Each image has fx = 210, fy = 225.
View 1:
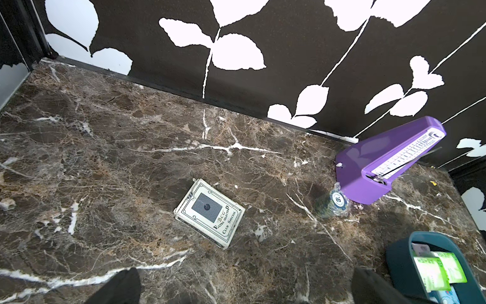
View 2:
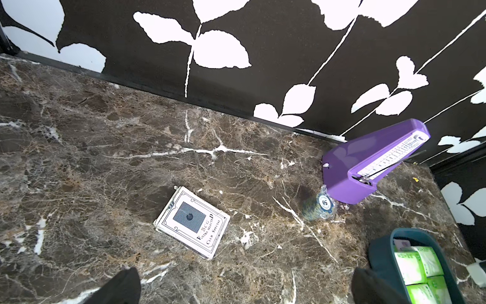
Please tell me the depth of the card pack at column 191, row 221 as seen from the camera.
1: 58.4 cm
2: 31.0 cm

2

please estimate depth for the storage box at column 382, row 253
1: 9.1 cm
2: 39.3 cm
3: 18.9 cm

2

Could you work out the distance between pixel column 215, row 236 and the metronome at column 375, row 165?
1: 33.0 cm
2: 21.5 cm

1

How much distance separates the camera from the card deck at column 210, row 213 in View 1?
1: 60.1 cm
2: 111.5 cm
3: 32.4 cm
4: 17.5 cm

3

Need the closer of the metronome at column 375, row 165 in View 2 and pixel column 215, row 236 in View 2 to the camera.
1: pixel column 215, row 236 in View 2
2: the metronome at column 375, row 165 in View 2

1

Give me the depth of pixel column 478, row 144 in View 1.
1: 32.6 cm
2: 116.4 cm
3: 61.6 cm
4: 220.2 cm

3

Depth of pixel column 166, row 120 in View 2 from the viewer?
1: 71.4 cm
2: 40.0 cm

2

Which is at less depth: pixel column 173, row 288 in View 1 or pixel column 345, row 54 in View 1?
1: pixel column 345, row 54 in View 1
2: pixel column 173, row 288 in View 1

2

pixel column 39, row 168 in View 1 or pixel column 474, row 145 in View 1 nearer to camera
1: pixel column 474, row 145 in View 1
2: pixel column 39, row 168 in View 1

2

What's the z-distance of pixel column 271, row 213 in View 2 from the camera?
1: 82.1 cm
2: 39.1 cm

2

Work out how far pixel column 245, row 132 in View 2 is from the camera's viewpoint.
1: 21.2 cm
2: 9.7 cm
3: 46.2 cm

3

